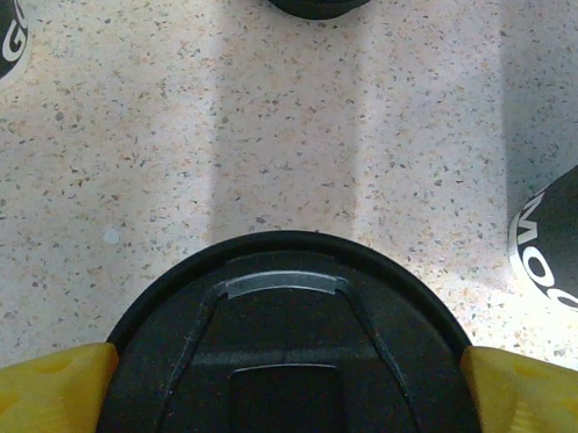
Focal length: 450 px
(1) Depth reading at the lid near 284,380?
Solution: 8.7 cm
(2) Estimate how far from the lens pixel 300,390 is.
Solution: 8.6 cm
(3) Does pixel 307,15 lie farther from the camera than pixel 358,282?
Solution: yes
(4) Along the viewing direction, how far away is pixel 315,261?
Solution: 9.8 cm
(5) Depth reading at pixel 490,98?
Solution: 26.0 cm
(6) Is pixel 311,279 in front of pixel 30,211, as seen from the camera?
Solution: yes
